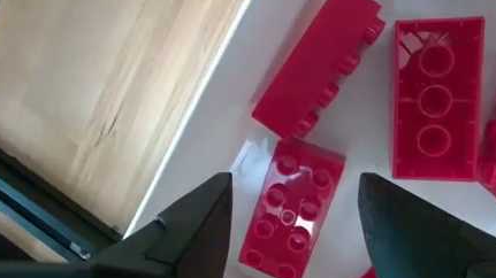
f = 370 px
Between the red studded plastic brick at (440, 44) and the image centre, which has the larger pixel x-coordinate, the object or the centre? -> the object
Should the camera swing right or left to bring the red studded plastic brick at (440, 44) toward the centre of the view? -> right
